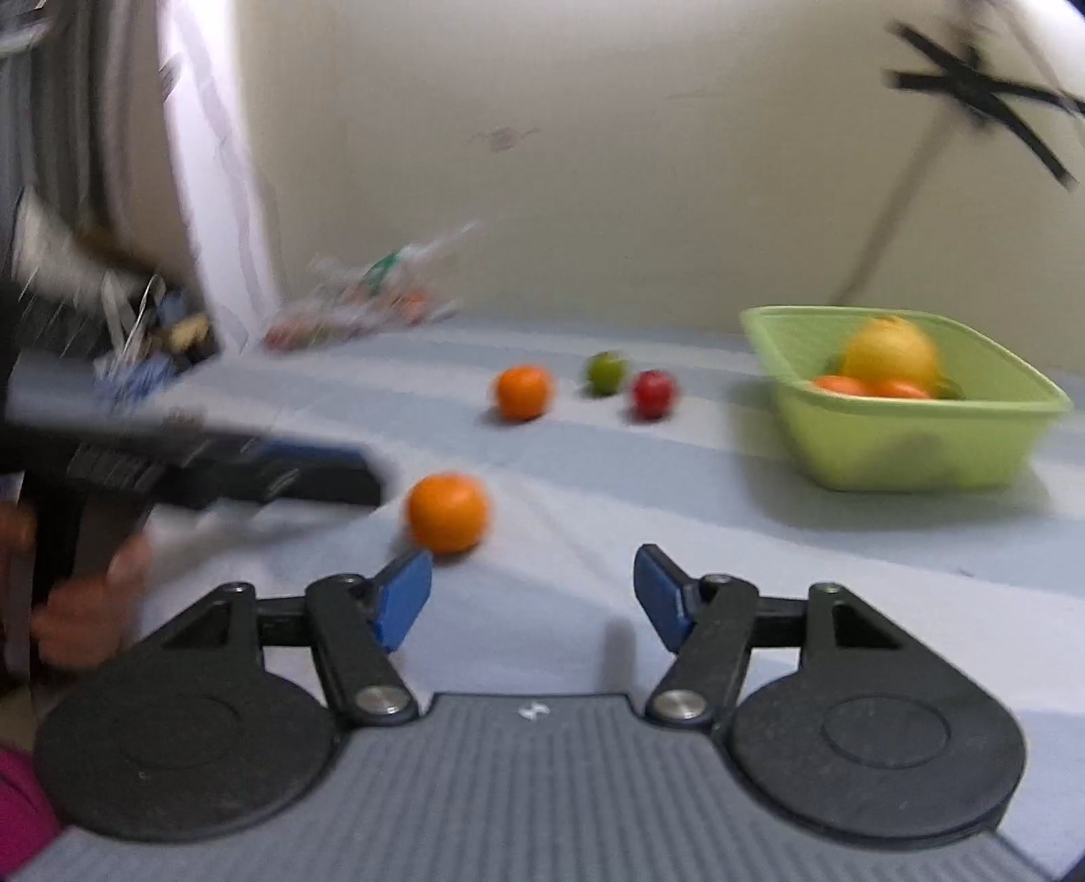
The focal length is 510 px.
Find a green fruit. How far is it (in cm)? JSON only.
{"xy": [604, 372], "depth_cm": 32.5}
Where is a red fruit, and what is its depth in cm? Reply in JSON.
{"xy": [653, 393], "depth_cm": 28.6}
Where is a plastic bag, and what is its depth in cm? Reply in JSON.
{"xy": [356, 301], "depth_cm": 61.8}
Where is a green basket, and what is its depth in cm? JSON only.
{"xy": [947, 430], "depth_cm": 15.8}
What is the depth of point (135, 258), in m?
0.656
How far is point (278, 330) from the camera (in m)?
0.614
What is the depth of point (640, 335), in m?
0.472
